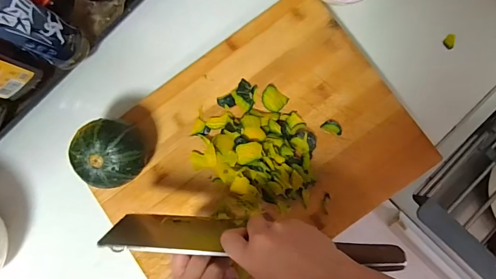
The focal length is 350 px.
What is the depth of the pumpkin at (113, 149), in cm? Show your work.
Opposite edges: (67, 152), (149, 152)
Physical size ≈ 10.6 cm
Size in the image = 149 - 67 = 82 px
Distance = focal length * physical size / size in the image = 350 * 10.6 / 82 = 45.2 cm
